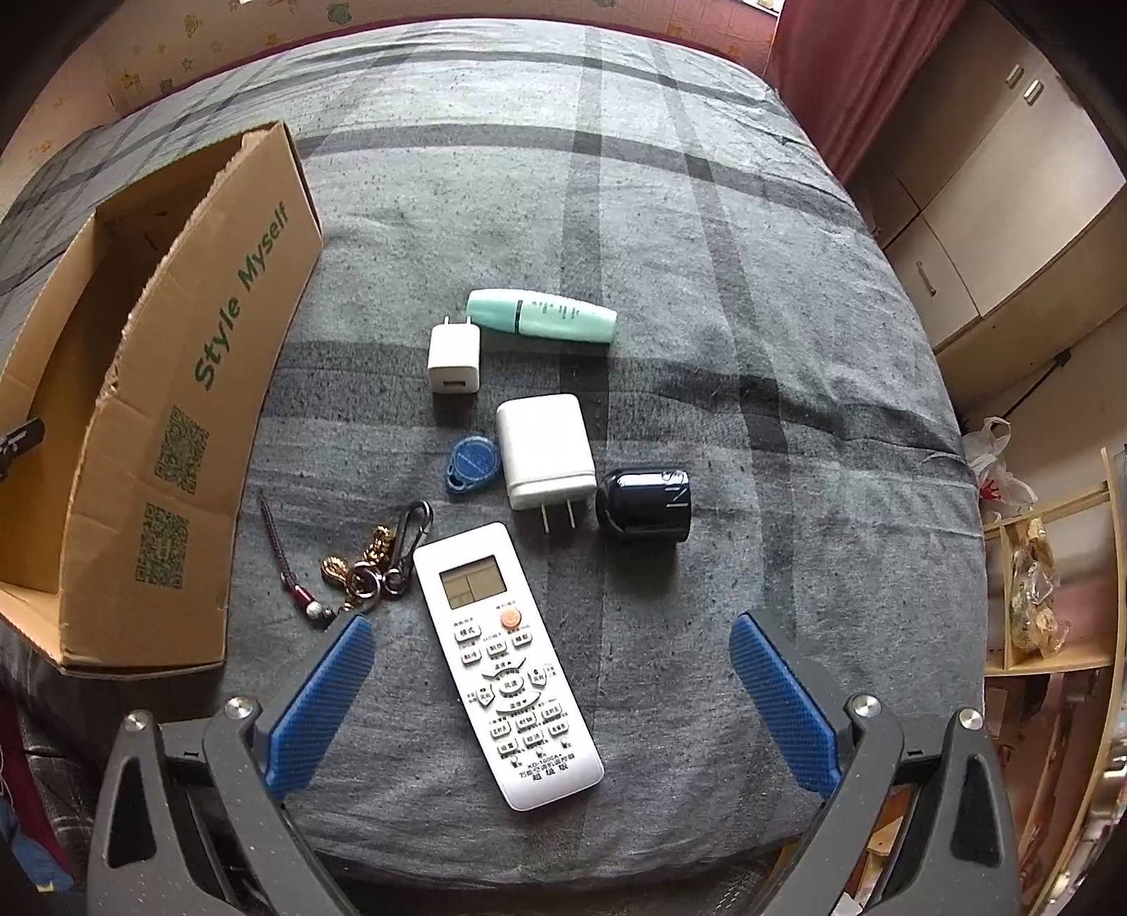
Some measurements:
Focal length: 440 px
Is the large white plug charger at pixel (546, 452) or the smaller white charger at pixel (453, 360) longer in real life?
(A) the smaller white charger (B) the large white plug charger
B
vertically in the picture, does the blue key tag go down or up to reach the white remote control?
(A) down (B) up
A
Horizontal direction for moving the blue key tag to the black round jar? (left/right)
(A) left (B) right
B
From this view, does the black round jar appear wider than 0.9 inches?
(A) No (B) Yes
B
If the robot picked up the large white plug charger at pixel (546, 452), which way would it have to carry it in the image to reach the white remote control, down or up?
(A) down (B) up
A
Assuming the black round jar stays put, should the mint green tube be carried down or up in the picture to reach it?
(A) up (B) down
B
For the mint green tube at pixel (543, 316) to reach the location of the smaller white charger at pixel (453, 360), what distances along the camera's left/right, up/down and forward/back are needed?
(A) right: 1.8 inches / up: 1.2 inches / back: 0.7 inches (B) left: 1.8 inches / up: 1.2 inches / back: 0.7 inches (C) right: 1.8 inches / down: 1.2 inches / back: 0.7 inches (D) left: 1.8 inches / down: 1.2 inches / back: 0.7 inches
D
